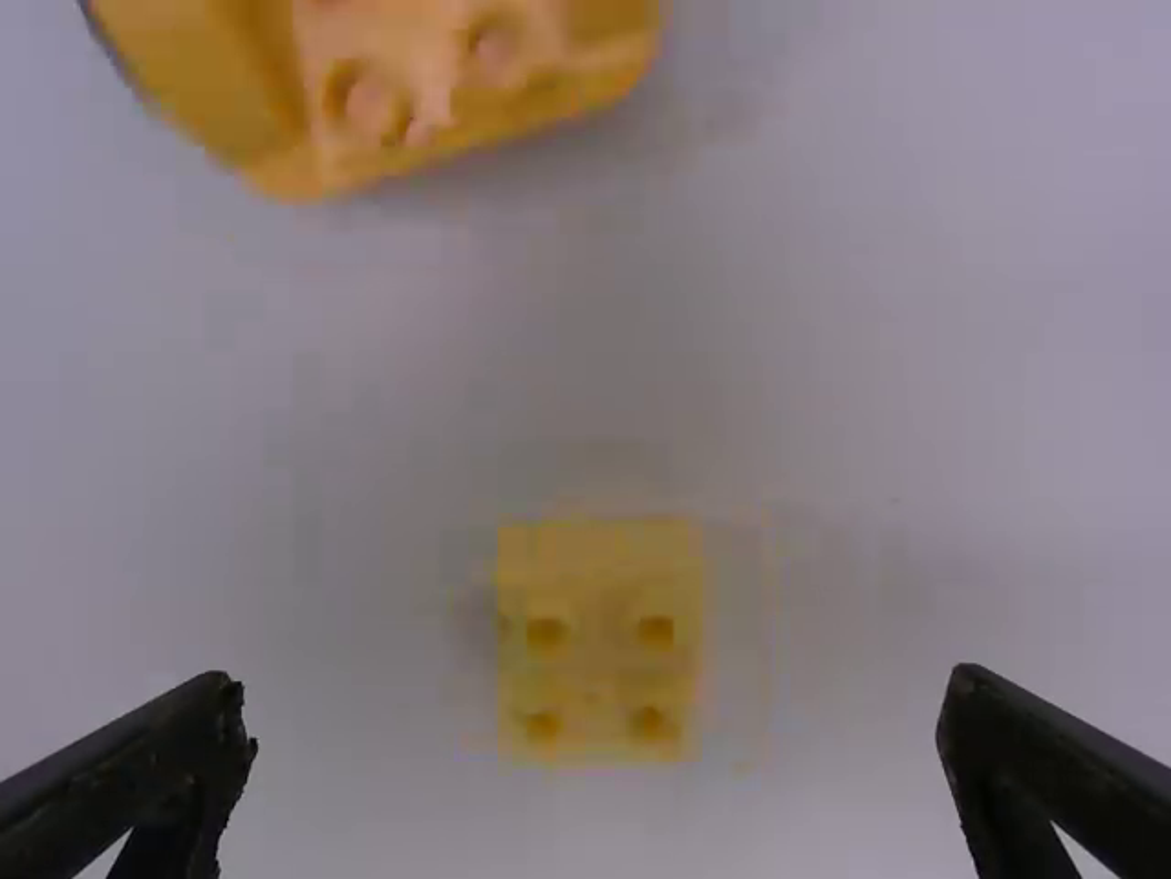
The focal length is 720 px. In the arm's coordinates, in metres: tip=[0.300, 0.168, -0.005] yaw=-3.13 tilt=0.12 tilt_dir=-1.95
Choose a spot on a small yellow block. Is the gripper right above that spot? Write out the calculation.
Small yellow block: at (599, 641)
Spot straight below the gripper: (589, 663)
Error right in the picture ~ 0.002 m
Error up in the picture ~ 0.003 m
Picture right, in the arm's axes = (cos(yaw), sin(yaw)) = (cos(-3.13), sin(-3.13)) = (-1.000, -0.012)
Picture up, in the arm's axes = (-sin(yaw), cos(yaw)) = (0.012, -1.000)
Move = error right * picture right + error up * picture up = 0.002 * (-1.000, -0.012) + 0.003 * (0.012, -1.000) = (-0.002, -0.003) m
Target = tip + move = (0.300, 0.168) + (-0.002, -0.003) = (0.298, 0.165) m
Length of the move = sqrt((-0.002)**2 + (-0.003)**2) = 0.004 m
Lined up (within 0.02 m)? 0.004 < 0.02, so yes
